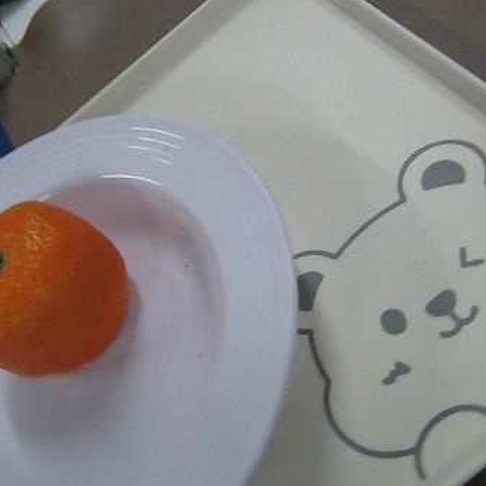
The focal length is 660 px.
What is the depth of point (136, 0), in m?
0.398
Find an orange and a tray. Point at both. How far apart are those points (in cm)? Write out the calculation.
Orange: pixel (37, 291), depth ≈ 24.7 cm
Tray: pixel (483, 265), depth ≈ 23.8 cm
Gap across the image ≈ 16.3 cm
Depth gap = 24.7 − 23.8 = 0.9 cm
Straight-line distance = √(gap across the image² + depth gap²) = √(16.3² + 0.9²) = 16.3 cm
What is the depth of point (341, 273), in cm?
26.0
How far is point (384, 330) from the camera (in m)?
0.242
